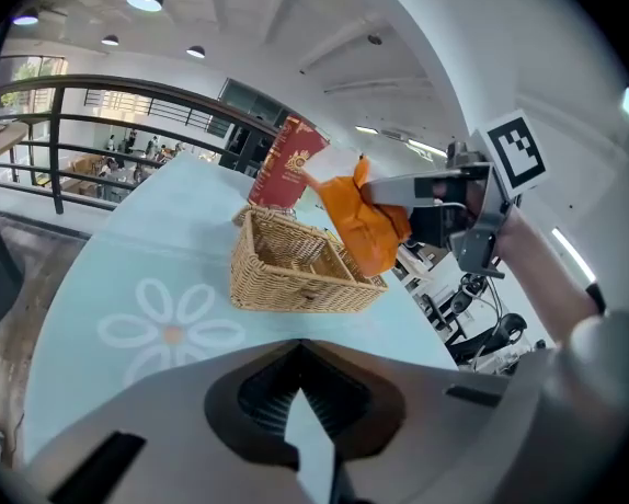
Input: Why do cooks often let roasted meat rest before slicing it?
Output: Resting helps the meat hold on to more of its juices when it is cut.
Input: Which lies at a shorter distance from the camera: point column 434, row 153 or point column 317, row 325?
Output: Point column 317, row 325.
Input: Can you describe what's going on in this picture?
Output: A gripper holds a soft orange item above a light blue table with a woven basket and a dark red, book-like object on it, in a large indoor space with railings.
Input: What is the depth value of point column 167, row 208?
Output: 25.0 cm.
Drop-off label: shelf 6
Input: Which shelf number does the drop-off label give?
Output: The label gives shelf 6.
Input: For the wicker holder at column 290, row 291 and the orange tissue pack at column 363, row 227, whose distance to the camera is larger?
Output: The wicker holder.
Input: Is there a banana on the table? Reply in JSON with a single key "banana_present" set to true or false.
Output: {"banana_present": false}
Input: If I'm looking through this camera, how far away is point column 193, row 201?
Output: 31.6 cm.
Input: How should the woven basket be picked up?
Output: Grip it gently by a sturdy part of the rim, without squeezing hard enough to bend the weave.
